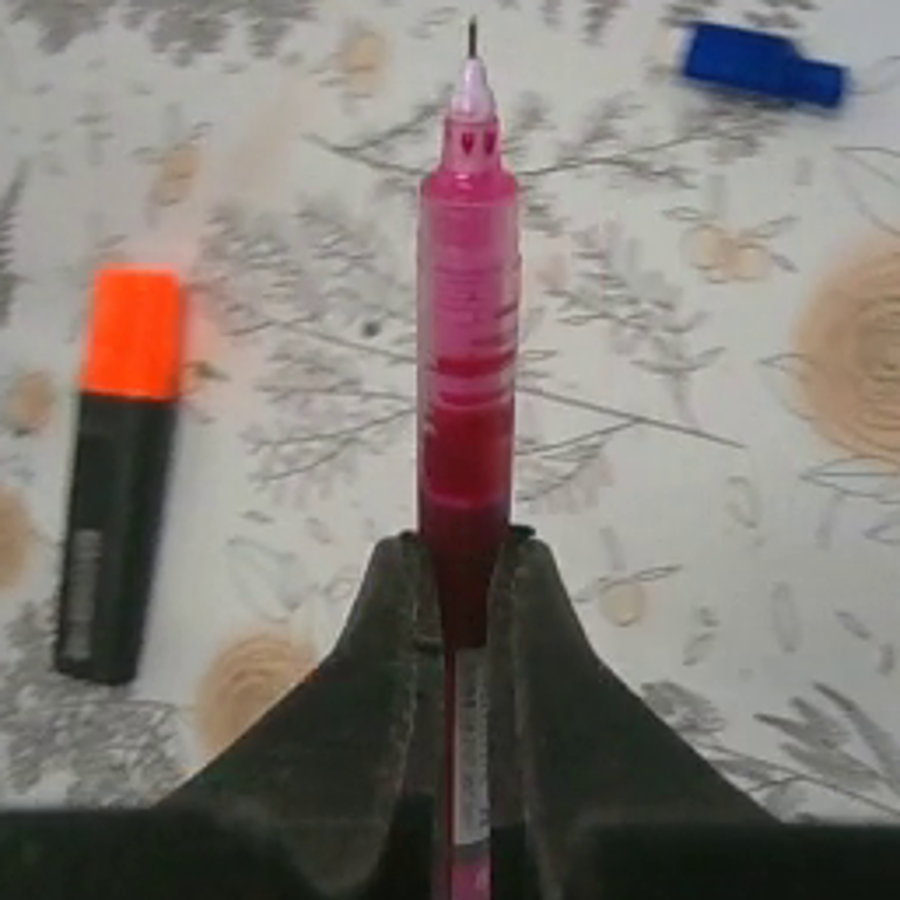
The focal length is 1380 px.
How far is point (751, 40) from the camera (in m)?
0.279
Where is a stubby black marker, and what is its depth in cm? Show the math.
Location: (131, 358)
Opposite edges: (100, 679), (141, 272)
Size in the image = √((141 − 100)² + (679 − 272)²) = 409 px
True size ≈ 10.2 cm
Depth = focal length × true size ÷ size in the image = 1380 × 10.2 ÷ 409 = 34.4 cm
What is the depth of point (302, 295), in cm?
34.0
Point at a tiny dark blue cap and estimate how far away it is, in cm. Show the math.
Location: (723, 57)
Opposite edges: (687, 48), (844, 83)
Size in the image = √((844 − 687)² + (83 − 48)²) = 161 px
True size ≈ 3.3 cm
Depth = focal length × true size ÷ size in the image = 1380 × 3.3 ÷ 161 = 28.3 cm
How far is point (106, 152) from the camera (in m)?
0.378
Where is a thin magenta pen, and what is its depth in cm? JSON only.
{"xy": [467, 201], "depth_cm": 12.3}
